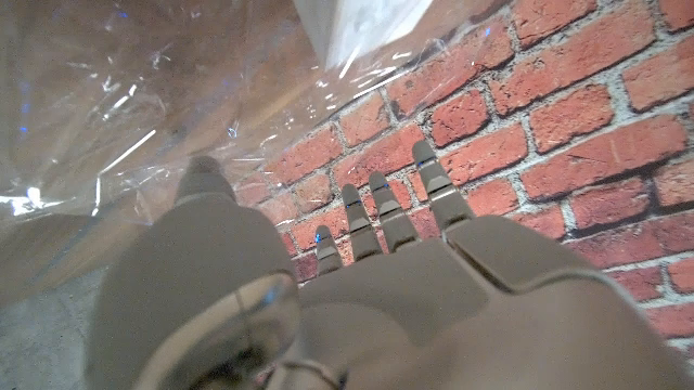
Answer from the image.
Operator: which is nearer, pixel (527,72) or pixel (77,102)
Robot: pixel (77,102)
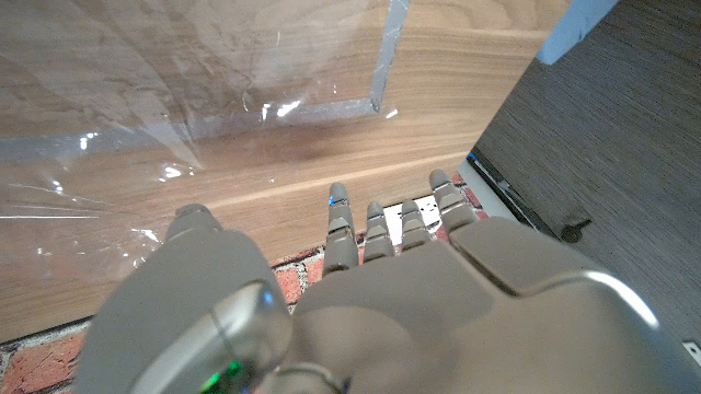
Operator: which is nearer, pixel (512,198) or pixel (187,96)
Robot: pixel (187,96)
